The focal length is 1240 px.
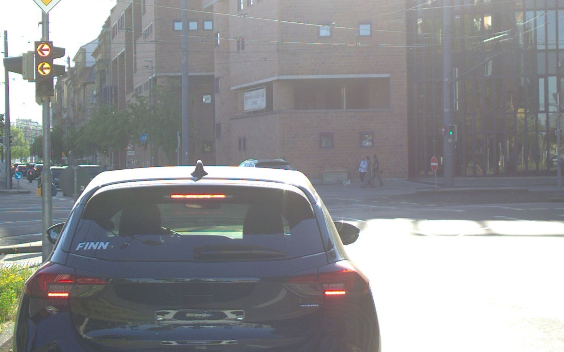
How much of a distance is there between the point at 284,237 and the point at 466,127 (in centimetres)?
6194

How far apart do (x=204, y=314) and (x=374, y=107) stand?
69638 millimetres

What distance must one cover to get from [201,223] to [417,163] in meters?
69.5

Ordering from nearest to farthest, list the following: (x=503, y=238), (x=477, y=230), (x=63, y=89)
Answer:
(x=63, y=89) → (x=503, y=238) → (x=477, y=230)

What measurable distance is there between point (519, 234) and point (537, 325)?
13.4 meters

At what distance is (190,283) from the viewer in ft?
17.2

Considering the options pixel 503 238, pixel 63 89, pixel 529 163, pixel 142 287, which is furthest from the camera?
pixel 529 163

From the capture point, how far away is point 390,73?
74.5 metres

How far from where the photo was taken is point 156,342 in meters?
5.35

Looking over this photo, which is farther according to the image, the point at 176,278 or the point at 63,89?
the point at 63,89

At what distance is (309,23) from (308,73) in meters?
3.00

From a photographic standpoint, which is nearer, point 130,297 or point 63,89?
point 130,297

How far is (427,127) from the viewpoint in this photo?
246ft

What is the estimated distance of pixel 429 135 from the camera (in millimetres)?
75050

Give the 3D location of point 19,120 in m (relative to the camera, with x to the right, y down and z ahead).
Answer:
(-16.38, -3.45, 77.15)

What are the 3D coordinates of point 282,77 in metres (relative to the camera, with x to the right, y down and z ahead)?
(0.01, -6.04, 76.20)

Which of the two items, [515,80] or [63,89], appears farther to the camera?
[515,80]

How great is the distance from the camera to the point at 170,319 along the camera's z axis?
521 cm

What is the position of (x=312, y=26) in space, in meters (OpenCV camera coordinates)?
(1.85, -8.93, 74.64)

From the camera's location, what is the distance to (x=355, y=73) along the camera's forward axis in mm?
74594

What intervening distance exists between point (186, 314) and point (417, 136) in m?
69.9

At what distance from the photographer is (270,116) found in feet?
260

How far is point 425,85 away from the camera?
74.9 m
